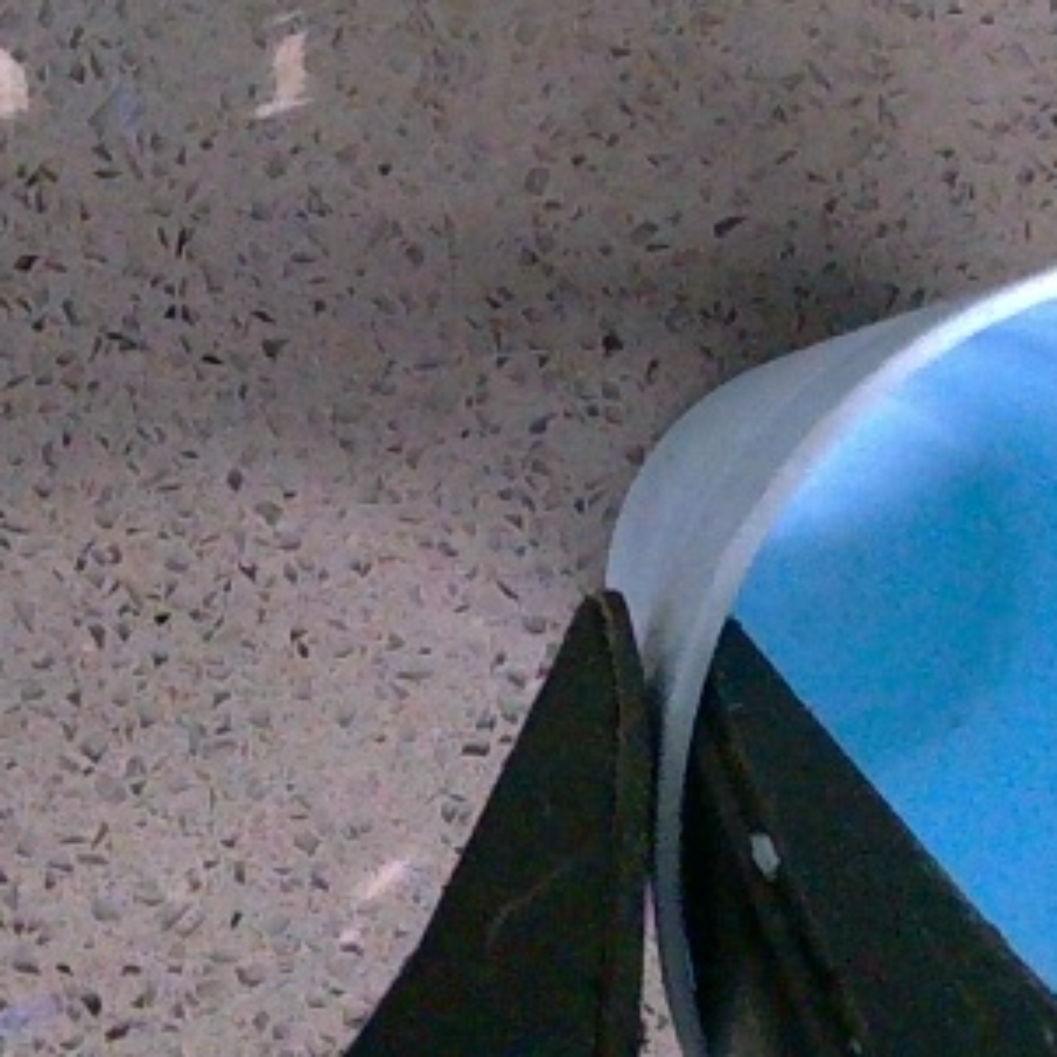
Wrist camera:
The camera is 6.9 in above the work surface.
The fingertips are 3.0 in off the work surface.
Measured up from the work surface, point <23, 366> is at 0.0 in.
